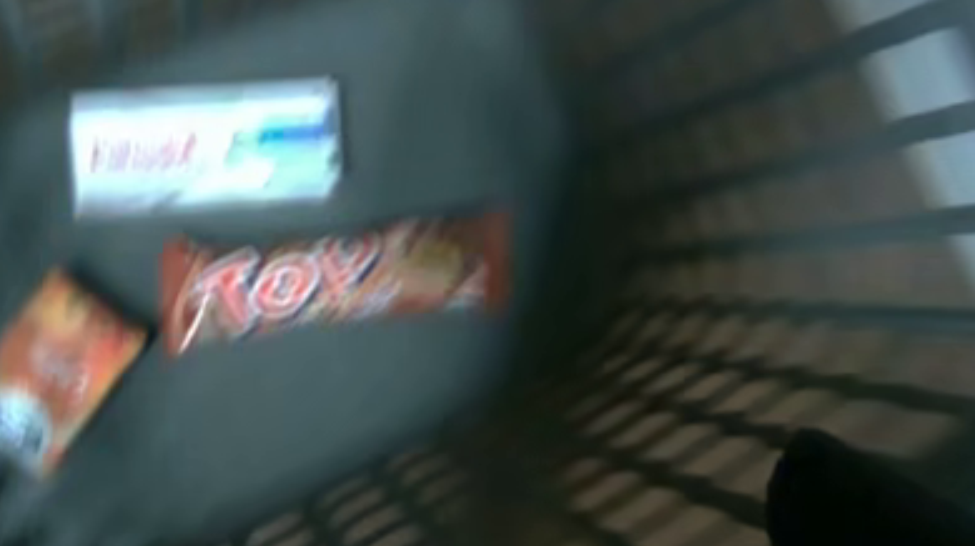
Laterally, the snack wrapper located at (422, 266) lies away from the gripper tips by 27 mm to the right.
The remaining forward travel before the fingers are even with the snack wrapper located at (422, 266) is 284 mm.
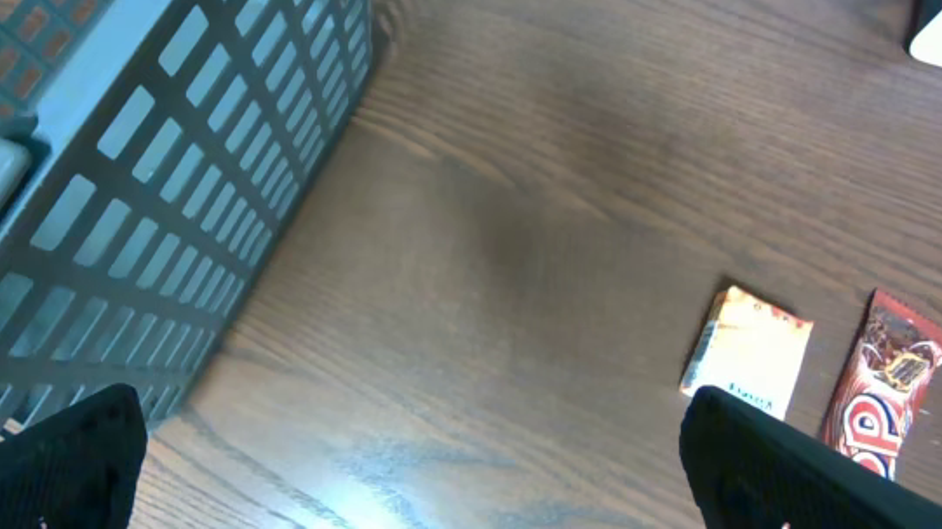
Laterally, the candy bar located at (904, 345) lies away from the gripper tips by 310 mm to the right.
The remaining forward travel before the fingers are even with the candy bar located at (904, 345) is 209 mm.
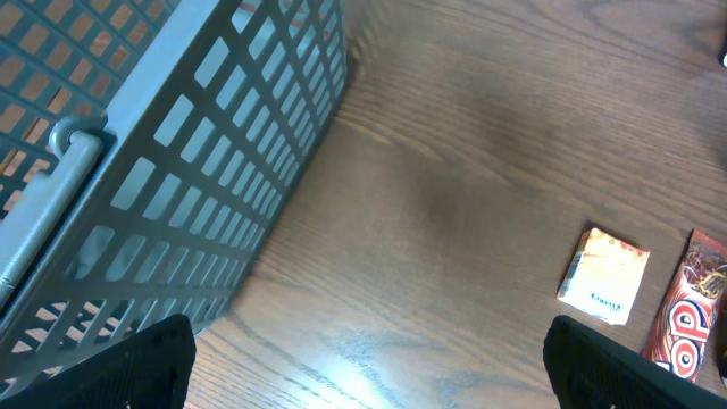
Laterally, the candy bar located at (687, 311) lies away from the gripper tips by 284 mm to the right.
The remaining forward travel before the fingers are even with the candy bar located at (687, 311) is 178 mm.
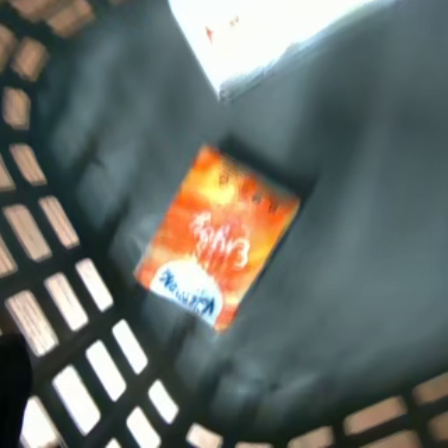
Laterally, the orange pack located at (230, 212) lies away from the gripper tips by 4 mm to the left.
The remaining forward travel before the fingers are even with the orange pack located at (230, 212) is 109 mm.
